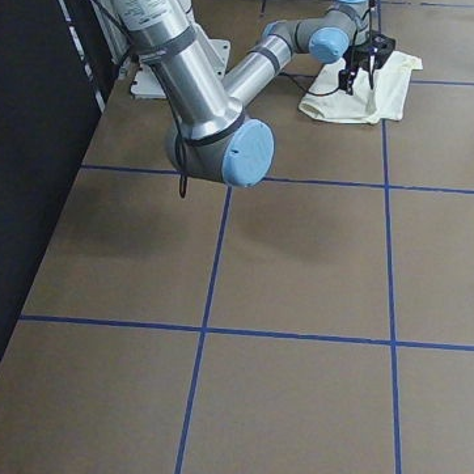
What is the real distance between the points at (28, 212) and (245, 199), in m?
0.503
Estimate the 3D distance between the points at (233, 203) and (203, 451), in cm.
54.7
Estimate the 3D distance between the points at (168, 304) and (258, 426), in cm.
32.0
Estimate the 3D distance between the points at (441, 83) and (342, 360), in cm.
89.3
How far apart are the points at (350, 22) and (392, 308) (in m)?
0.623
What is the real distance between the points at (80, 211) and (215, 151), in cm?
57.1
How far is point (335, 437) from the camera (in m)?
0.903
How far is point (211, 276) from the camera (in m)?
1.088
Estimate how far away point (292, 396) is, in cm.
94.8
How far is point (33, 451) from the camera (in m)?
0.891
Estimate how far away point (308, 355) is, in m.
0.989
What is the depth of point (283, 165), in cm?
126.9
